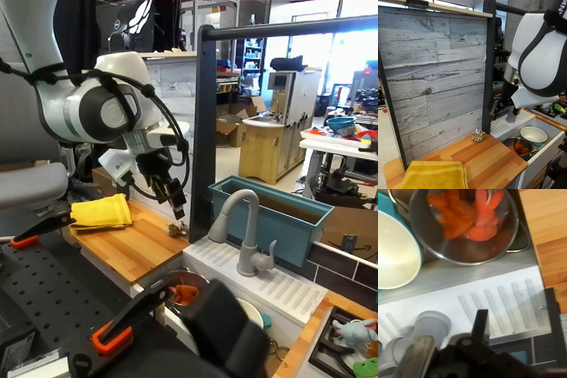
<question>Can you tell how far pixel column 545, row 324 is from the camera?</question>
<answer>about 32.4 cm</answer>
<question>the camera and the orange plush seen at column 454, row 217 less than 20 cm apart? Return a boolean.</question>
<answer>false</answer>
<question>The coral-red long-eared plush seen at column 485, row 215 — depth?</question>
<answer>about 31.4 cm</answer>
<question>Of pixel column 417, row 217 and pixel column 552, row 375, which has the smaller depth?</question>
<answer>pixel column 552, row 375</answer>
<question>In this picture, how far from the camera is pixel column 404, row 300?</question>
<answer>about 34.3 cm</answer>
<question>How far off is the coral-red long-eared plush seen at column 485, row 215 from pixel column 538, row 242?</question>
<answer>about 8.9 cm</answer>
